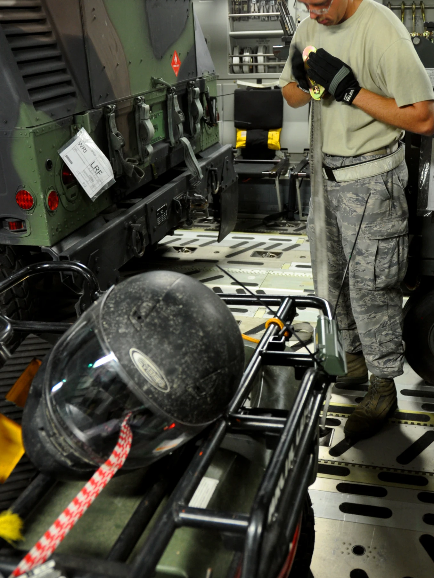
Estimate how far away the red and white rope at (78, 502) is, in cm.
111.9
